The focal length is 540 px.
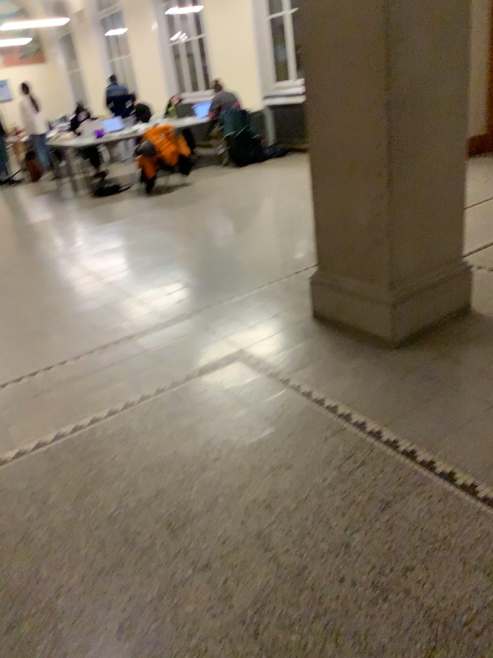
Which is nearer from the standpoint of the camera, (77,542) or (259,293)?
(77,542)

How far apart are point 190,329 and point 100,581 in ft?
5.60

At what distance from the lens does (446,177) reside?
2615 millimetres

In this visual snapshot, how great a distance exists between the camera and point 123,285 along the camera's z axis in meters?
4.04

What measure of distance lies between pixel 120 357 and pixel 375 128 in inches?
68.3

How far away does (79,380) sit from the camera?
2811mm

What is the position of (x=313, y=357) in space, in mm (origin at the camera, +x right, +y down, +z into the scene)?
(338, 176, 2703)

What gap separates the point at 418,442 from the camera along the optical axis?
2.02 m

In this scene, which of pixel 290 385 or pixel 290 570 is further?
pixel 290 385

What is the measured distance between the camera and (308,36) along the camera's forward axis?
2.47 metres

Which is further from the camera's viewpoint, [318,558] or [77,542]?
[77,542]

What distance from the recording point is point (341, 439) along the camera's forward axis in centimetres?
210

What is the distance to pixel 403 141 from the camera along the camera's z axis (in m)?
2.38

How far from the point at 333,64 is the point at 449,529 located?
1.98 m

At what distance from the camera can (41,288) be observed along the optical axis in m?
4.29

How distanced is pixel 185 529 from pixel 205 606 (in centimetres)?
31

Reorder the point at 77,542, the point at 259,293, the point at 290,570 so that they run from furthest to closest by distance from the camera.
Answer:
1. the point at 259,293
2. the point at 77,542
3. the point at 290,570

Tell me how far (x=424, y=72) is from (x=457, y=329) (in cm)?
123

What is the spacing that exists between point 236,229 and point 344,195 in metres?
2.33

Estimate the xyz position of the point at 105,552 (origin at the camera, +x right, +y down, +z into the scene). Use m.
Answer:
(-0.45, 0.74, 1.74)

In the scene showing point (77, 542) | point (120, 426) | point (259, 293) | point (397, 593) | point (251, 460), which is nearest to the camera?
point (397, 593)

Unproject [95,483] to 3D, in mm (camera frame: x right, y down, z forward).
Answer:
(-568, 610, 2055)

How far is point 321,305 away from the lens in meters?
3.08
